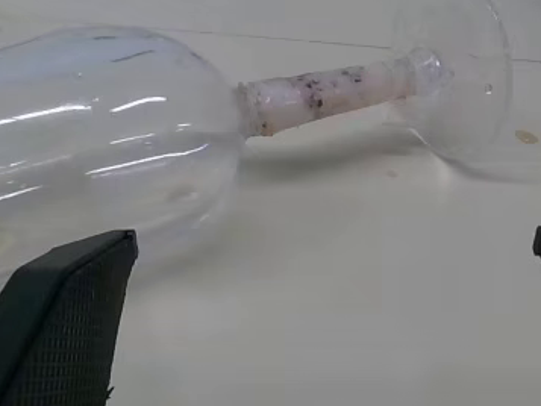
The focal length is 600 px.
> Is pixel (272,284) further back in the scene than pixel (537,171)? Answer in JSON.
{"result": false}
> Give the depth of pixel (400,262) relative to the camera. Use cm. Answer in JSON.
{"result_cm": 19.4}
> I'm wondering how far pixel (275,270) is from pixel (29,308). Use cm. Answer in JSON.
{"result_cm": 12.2}
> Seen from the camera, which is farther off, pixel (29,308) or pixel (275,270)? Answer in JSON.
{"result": "pixel (275,270)"}
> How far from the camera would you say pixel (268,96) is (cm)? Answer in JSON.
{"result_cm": 19.1}
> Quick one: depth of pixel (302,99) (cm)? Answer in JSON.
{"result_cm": 19.5}
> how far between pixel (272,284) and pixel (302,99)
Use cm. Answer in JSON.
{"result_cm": 6.1}
